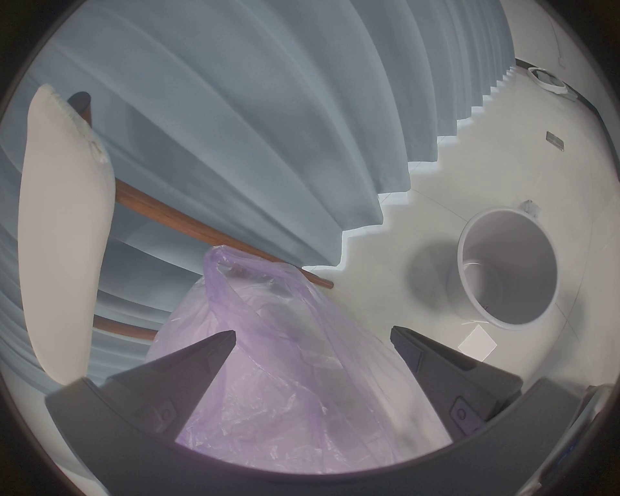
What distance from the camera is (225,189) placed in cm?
26.4

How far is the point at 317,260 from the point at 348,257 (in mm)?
132

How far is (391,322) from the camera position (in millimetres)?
447

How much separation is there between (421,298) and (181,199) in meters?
0.635

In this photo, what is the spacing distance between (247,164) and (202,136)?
0.091 m

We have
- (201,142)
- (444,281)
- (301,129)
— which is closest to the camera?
(201,142)

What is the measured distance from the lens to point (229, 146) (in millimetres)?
235

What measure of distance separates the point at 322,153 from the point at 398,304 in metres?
0.458

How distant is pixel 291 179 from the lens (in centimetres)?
36.9

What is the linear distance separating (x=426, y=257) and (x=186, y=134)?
638 mm

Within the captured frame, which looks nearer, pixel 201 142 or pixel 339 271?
pixel 201 142

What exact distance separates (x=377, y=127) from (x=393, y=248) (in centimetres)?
37.2

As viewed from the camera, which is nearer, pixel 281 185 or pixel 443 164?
pixel 281 185

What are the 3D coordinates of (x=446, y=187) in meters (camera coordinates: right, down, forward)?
(0.501, -0.223, 0.485)

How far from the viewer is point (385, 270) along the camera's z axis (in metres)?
0.516

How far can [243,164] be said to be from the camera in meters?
0.260

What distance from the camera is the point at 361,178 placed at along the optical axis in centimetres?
36.7

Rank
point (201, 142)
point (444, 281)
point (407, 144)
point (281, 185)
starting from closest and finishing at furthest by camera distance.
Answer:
point (201, 142)
point (281, 185)
point (444, 281)
point (407, 144)

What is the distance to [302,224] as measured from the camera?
39.8 cm

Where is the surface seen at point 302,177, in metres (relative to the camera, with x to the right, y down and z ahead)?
(-0.019, -0.173, 0.390)

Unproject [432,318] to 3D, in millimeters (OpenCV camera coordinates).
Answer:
(347, 198, 387)

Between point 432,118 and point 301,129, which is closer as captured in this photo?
point 301,129

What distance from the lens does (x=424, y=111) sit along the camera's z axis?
0.355m
